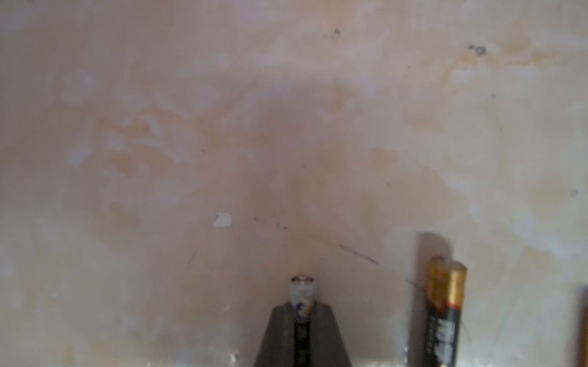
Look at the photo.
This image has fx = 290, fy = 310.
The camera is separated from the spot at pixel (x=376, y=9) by ninety-two millimetres.
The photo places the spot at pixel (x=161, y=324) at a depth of one hundred nine millimetres.
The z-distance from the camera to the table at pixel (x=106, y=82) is one hundred three millimetres.
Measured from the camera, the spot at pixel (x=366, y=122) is ninety-five millimetres away.
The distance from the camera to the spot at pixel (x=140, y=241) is one hundred seven millimetres.
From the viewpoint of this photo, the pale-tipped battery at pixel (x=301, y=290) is ninety-nine millimetres away.
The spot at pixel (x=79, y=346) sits one hundred fourteen millimetres from the camera.
